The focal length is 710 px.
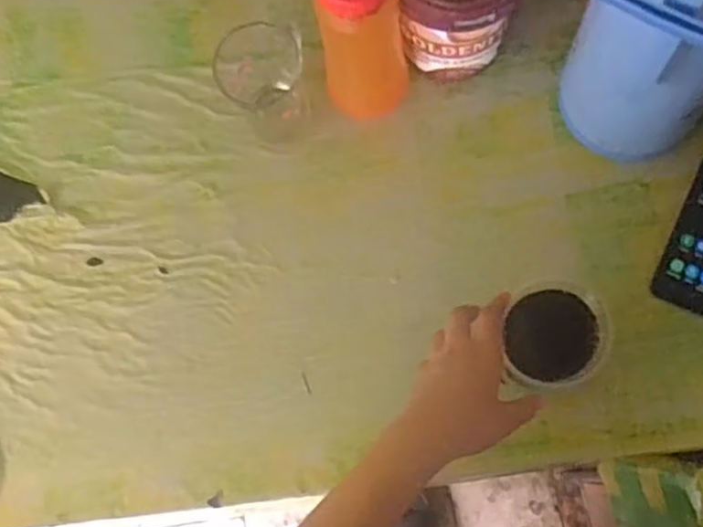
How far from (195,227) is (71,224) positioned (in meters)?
0.126

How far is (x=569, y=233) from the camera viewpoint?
27.53 inches

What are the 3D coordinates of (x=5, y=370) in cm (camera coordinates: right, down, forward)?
(-33.9, 10.9, 71.6)

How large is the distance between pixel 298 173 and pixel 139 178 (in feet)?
0.533

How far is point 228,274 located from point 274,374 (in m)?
0.111

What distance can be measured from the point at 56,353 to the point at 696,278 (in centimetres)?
62.4

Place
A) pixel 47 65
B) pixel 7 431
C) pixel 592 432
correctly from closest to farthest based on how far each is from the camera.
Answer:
pixel 592 432 < pixel 7 431 < pixel 47 65

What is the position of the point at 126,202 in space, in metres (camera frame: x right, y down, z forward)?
(-0.226, -0.057, 0.758)

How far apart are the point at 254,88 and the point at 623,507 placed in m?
0.656

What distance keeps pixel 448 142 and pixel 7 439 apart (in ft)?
1.710

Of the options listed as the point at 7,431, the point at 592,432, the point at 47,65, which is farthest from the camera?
the point at 47,65

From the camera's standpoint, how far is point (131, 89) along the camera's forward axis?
0.798 metres

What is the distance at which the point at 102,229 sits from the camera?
2.460 ft

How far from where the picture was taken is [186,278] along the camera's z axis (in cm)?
72.5

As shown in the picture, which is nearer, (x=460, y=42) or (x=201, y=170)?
(x=460, y=42)

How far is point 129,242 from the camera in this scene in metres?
0.743

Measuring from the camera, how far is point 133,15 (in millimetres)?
816

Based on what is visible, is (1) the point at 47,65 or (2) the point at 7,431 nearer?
(2) the point at 7,431

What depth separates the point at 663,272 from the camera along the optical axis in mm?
671

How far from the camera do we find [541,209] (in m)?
0.709

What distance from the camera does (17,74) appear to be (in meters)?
0.815

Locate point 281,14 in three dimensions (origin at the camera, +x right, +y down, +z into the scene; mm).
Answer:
(-70, -252, 797)

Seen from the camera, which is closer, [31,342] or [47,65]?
[31,342]
